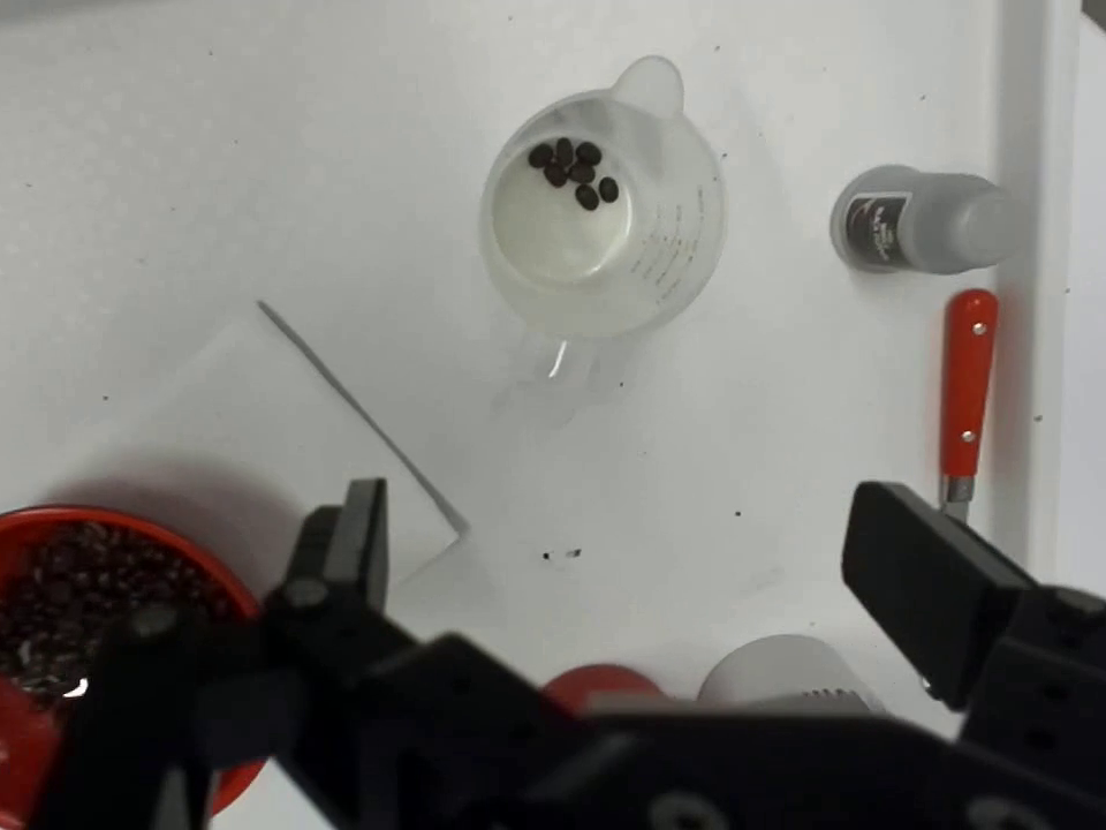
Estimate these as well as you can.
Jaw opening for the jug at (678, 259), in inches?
Roughly 4.0 in.
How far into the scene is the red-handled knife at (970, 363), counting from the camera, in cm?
Somewhere near 37.3 cm.
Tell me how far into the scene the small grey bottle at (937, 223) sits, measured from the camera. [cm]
Looks like 30.1 cm.
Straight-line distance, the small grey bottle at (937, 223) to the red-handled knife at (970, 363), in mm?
It's about 102 mm.
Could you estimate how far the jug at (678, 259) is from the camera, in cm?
35.3 cm from the camera.
